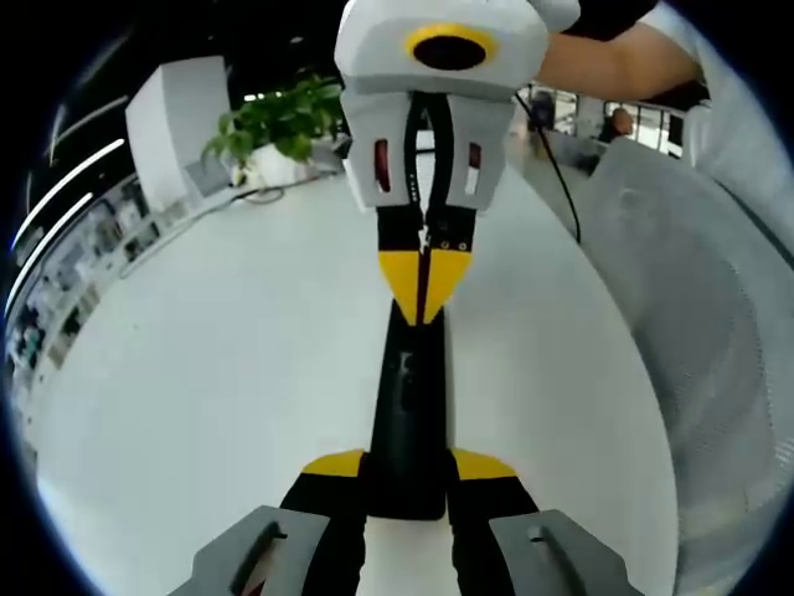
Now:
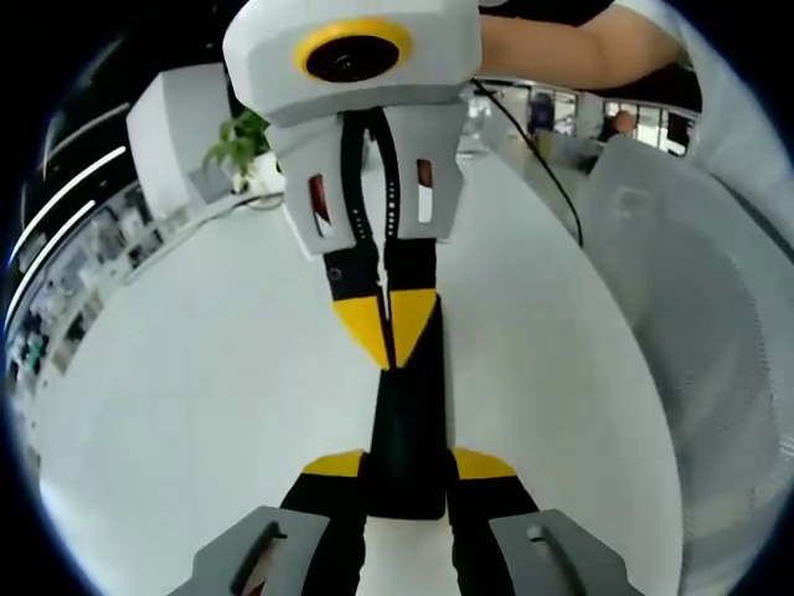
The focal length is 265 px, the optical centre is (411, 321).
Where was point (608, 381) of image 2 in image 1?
[607, 382]
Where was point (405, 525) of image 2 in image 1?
[404, 525]
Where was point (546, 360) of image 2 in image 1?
[546, 360]
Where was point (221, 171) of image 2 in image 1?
[219, 164]
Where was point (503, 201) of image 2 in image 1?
[503, 198]
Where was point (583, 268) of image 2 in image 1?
[583, 268]
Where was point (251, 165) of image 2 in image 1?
[249, 158]
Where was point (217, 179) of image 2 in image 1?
[215, 172]
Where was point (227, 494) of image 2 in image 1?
[226, 493]
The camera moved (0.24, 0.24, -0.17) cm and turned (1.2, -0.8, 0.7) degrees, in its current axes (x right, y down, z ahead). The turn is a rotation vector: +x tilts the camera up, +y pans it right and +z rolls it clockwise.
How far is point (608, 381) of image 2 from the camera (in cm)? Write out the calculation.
Match in image 1: (607, 382)
Lens distortion: too large to triangulate
Depth ≈ 13.9 cm
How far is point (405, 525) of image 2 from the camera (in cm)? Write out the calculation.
Match in image 1: (404, 525)
Lens distortion: too large to triangulate
Depth ≈ 10.0 cm
